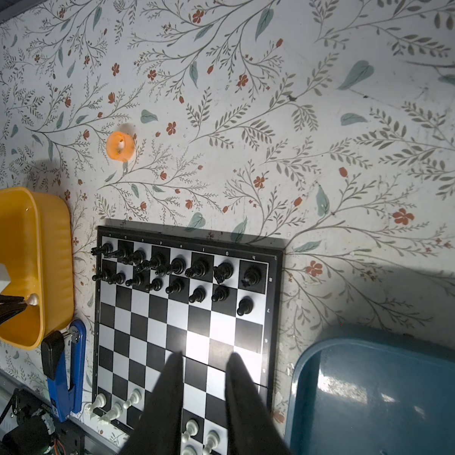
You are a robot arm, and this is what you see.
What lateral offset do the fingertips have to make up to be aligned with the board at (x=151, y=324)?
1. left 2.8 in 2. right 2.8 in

1. left 2.8 in

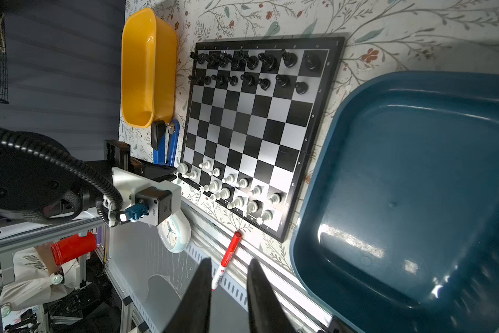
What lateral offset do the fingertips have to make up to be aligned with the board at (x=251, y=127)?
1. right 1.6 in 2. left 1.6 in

1. right 1.6 in

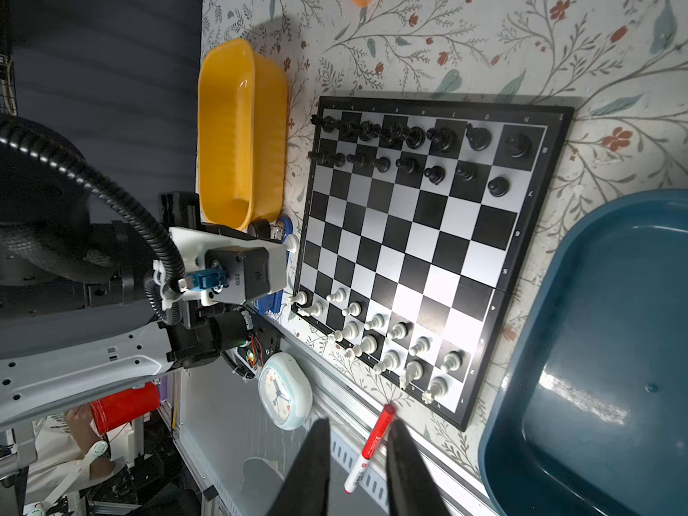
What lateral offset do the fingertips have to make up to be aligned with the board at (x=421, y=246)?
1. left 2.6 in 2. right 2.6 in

2. right 2.6 in

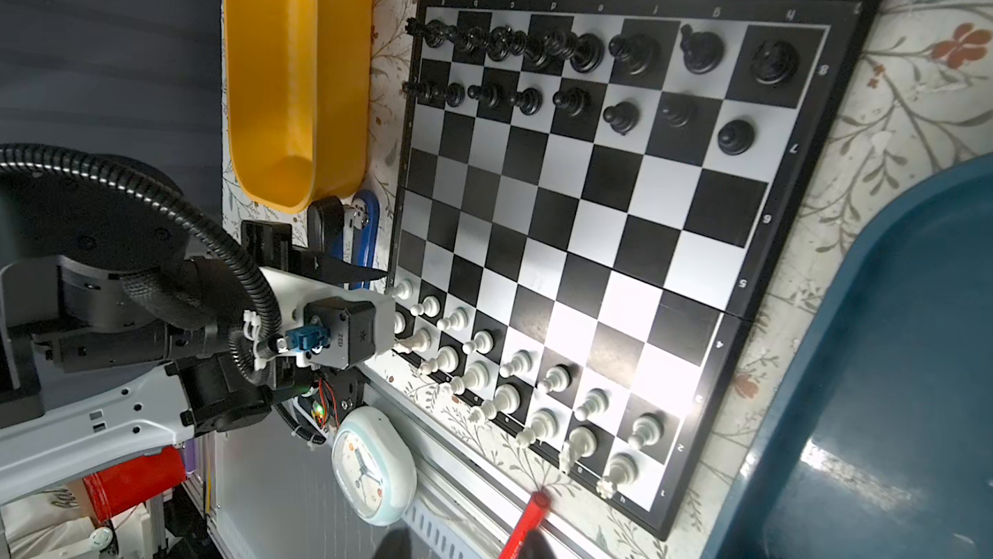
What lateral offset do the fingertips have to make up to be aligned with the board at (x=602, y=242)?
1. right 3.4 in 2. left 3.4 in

1. right 3.4 in

